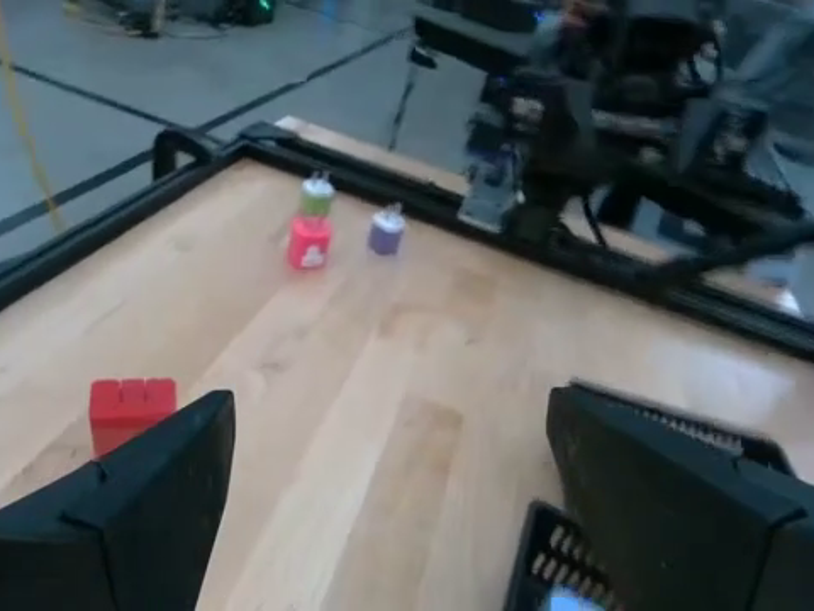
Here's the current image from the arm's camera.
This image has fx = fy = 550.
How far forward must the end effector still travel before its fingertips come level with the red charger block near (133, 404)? roughly 169 millimeters
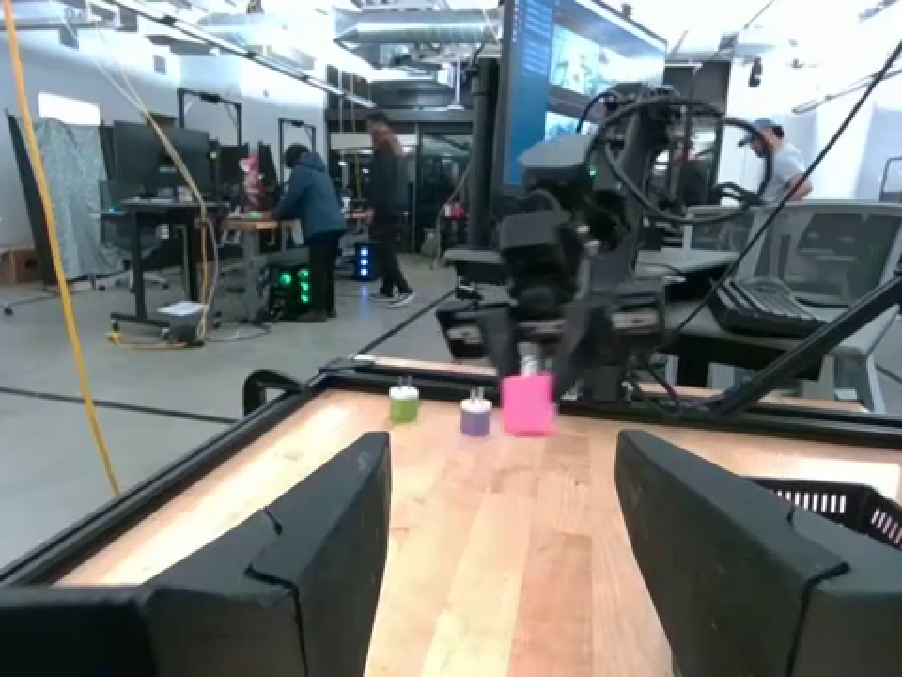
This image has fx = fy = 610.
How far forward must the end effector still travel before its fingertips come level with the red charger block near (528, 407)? roughly 287 millimeters
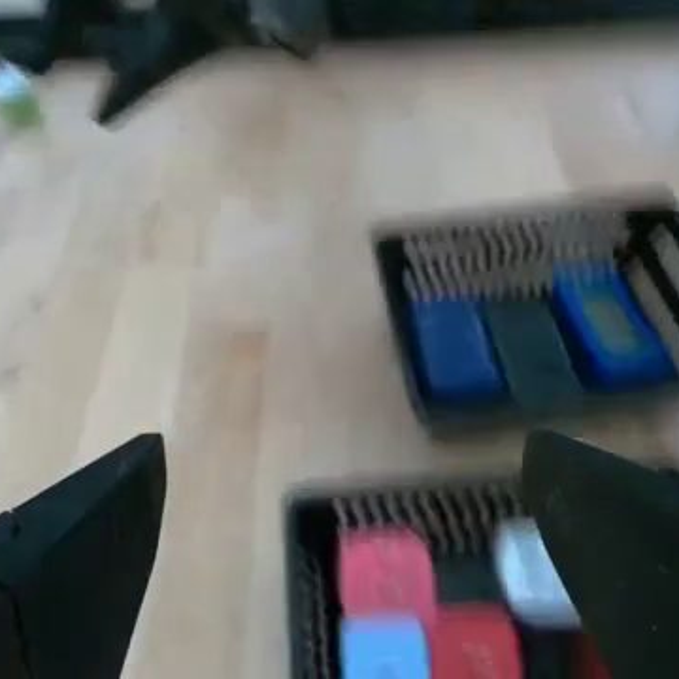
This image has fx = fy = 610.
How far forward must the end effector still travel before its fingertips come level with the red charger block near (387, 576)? roughly 89 millimeters
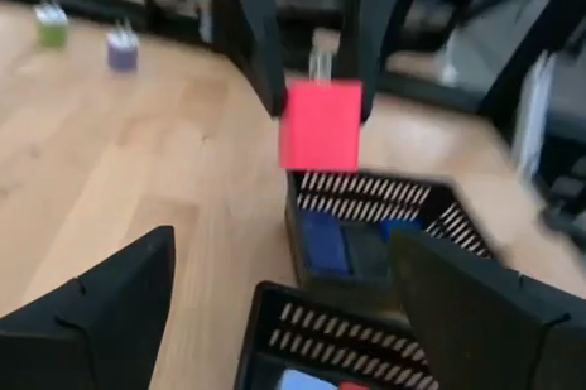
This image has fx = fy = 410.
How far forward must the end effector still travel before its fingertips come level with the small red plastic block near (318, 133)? roughly 79 millimeters
